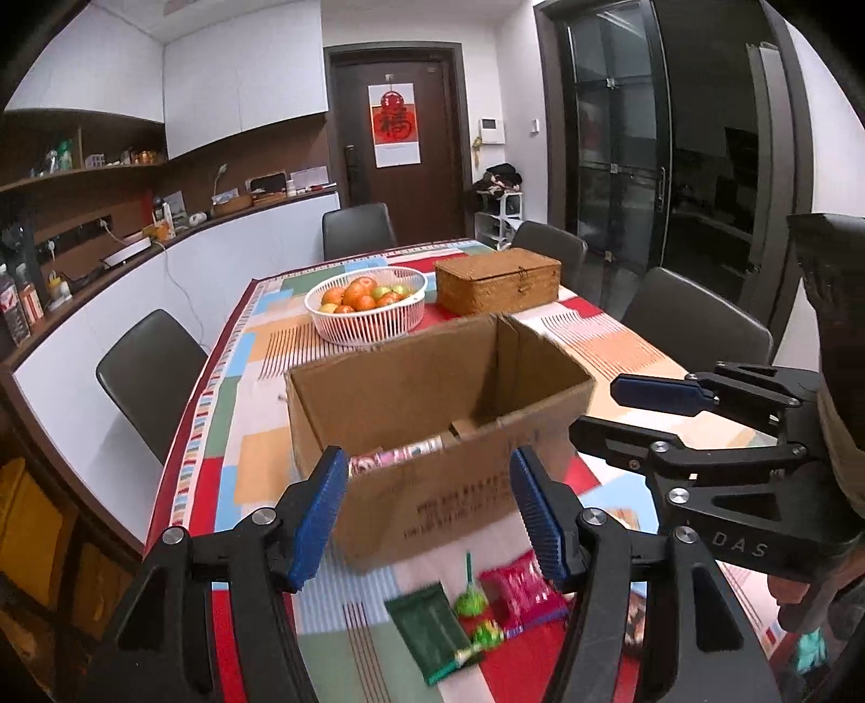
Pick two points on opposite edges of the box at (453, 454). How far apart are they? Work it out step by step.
Real size: about 20.0 cm
Edges: (417, 332), (476, 529)
Apparent size = sqrt((476 - 417)^2 + (529 - 332)^2) = 206 px
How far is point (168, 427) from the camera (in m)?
0.637
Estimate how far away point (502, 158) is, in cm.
211.6
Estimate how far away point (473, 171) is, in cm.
212.6
